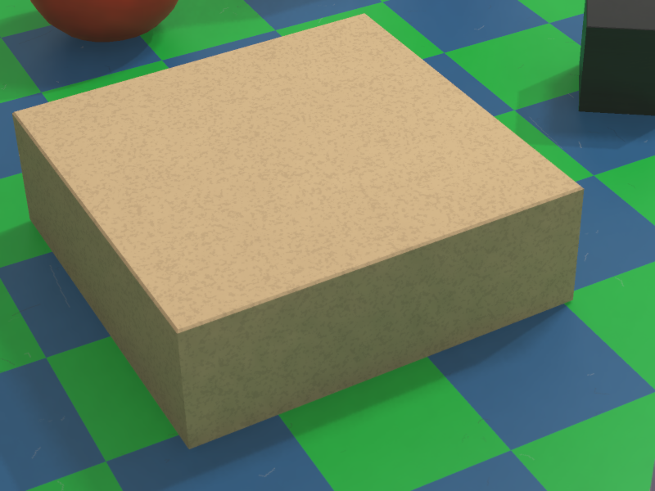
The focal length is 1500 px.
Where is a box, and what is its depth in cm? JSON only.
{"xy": [293, 220], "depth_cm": 50.9}
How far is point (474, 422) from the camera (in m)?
0.502
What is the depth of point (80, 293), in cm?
56.2
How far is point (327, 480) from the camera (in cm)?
48.1
